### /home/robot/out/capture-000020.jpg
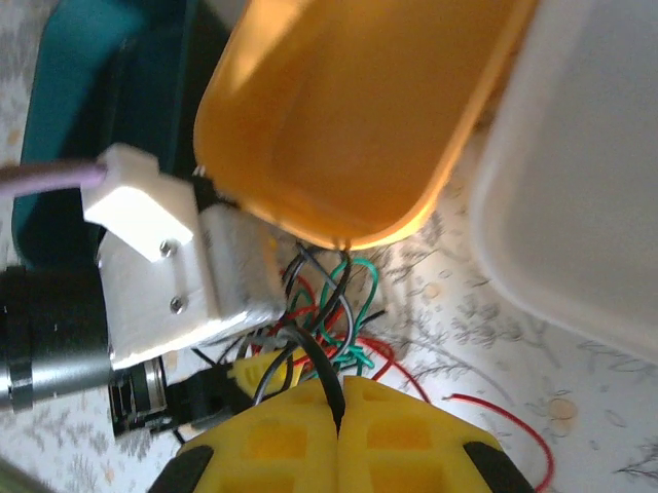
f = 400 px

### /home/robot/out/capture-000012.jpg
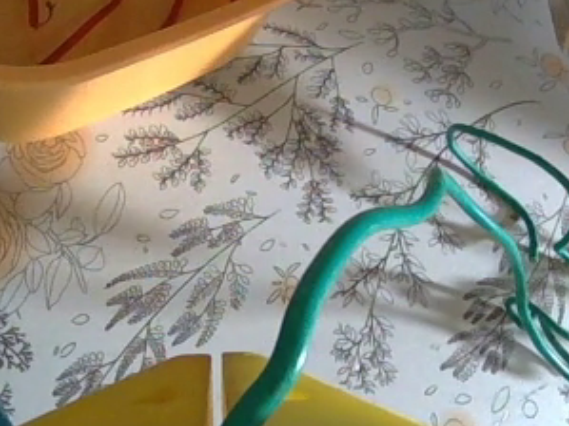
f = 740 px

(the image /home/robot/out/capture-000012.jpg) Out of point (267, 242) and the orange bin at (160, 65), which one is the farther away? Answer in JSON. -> {"estimate": "point (267, 242)"}
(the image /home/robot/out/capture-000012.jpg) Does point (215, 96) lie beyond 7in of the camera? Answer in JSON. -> {"estimate": true}
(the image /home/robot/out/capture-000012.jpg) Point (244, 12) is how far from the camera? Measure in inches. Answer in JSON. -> {"estimate_in": 8.7}
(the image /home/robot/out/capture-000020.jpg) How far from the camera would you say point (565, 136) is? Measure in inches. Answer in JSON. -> {"estimate_in": 9.0}
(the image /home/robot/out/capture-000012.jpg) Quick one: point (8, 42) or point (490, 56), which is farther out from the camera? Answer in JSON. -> {"estimate": "point (490, 56)"}
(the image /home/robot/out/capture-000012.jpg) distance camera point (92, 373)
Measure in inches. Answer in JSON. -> {"estimate_in": 9.1}
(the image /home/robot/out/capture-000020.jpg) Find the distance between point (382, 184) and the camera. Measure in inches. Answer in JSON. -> {"estimate_in": 10.6}
